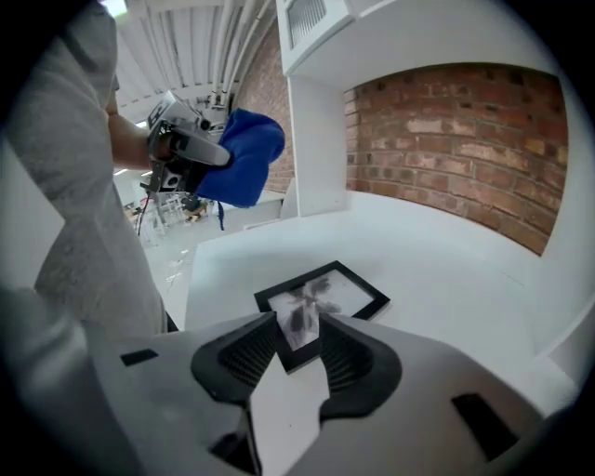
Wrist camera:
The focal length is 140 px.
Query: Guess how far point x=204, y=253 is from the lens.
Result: 337 millimeters
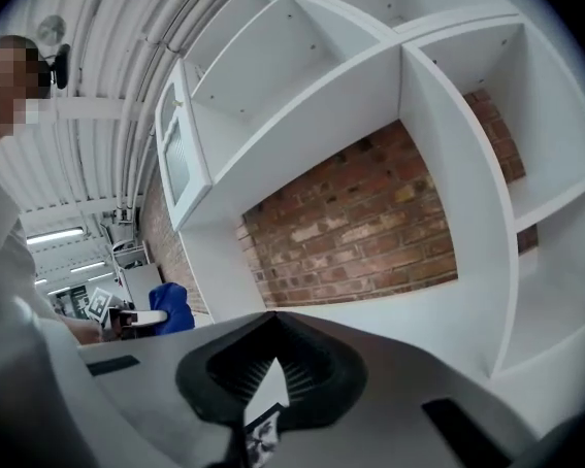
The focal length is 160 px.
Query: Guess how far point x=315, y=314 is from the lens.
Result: 509 millimeters
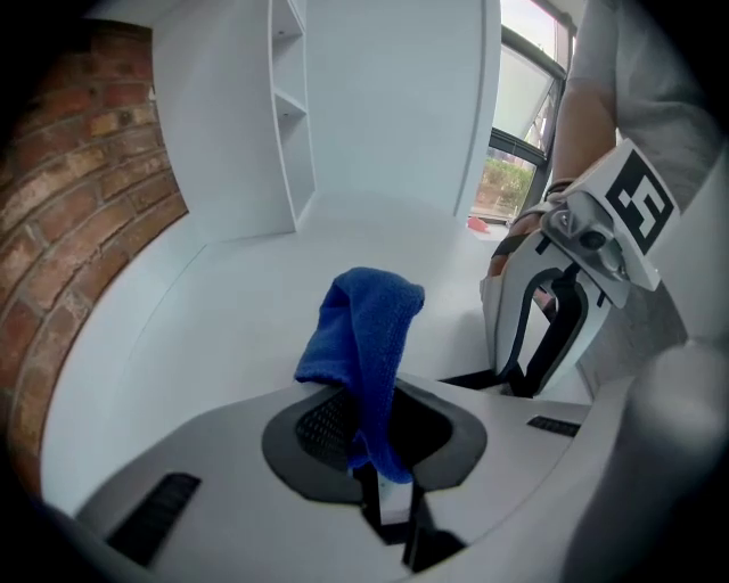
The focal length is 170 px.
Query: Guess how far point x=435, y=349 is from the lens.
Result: 148 millimeters
